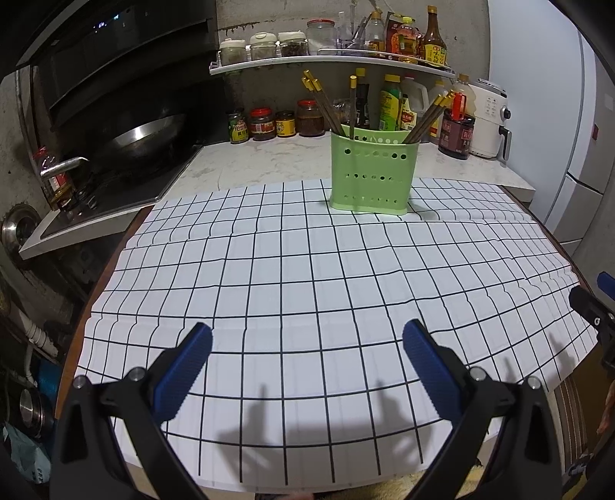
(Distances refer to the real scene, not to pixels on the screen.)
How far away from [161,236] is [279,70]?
667mm

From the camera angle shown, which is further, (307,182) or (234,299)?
(307,182)

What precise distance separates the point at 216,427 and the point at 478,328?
0.306 metres

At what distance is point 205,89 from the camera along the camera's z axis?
0.613m

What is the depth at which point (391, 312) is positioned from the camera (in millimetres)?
252

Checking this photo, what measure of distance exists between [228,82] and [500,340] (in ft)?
3.180

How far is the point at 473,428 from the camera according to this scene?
0.122 feet

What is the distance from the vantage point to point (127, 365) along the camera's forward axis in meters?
0.201

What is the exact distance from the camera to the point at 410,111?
64.8cm

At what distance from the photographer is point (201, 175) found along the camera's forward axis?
1.871 feet

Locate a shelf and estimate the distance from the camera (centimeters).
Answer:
(330, 58), 49.7 centimeters

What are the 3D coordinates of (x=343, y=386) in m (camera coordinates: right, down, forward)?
(0.034, 0.119, 0.198)

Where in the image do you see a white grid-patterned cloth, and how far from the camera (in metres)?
(308,277), 0.297 metres

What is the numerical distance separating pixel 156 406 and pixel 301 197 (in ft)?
1.369

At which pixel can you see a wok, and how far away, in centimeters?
[142,139], 47.3 centimeters

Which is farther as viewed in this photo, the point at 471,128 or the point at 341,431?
the point at 471,128

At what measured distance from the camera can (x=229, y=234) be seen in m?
0.359

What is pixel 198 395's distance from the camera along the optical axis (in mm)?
189

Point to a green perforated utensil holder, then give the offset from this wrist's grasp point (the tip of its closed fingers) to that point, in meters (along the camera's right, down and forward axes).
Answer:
(375, 171), offset (0.107, -0.171, 0.210)

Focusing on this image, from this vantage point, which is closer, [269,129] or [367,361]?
[367,361]

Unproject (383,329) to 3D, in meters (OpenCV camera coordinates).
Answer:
(0.082, 0.075, 0.238)
